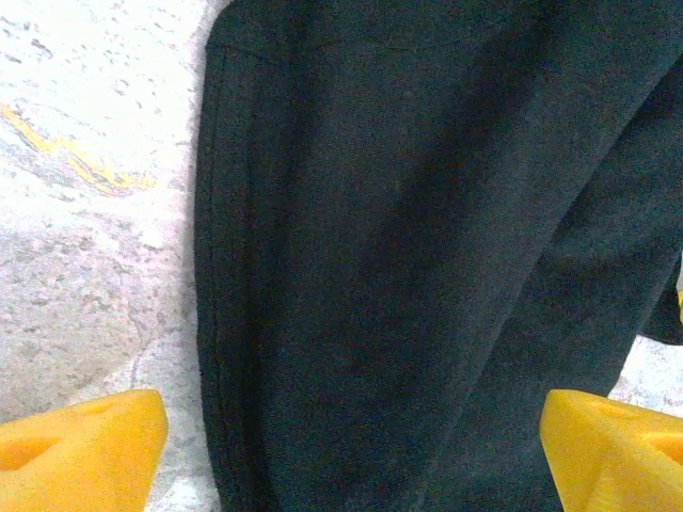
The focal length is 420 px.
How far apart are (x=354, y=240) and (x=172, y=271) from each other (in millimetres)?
50

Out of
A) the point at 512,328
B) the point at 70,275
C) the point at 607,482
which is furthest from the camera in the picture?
the point at 512,328

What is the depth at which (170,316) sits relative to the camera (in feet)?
0.35

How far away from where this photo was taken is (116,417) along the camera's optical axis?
0.253ft

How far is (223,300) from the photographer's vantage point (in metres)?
0.11

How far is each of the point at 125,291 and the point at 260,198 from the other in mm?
41

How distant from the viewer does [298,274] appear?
116mm

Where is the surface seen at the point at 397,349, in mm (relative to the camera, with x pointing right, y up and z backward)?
(15, -27, -121)

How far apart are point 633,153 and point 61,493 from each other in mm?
203

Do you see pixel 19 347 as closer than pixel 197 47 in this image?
Yes

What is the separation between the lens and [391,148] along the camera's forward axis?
0.407ft

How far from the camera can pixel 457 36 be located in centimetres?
13.1

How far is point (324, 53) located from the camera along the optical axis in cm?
11.7

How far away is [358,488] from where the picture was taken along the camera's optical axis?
0.382 ft

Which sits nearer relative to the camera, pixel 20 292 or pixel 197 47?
pixel 20 292

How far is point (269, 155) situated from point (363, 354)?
62 millimetres

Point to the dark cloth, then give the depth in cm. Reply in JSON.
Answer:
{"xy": [406, 245], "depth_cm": 12.3}

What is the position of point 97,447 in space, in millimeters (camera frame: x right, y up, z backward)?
(-43, -33, -71)
